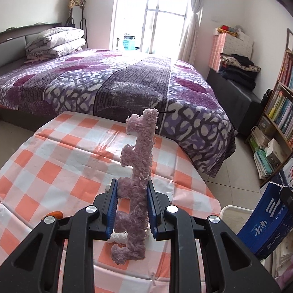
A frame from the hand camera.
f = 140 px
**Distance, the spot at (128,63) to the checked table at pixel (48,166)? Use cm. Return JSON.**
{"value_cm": 84.1}

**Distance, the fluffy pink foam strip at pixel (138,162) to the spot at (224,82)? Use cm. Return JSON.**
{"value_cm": 175.0}

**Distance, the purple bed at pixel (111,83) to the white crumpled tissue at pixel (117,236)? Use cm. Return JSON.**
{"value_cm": 51.8}

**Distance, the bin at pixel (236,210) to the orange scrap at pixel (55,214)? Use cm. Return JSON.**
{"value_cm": 45.2}

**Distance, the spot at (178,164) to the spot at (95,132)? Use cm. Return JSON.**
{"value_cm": 26.5}

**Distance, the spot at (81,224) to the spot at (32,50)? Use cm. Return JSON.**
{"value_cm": 189.8}

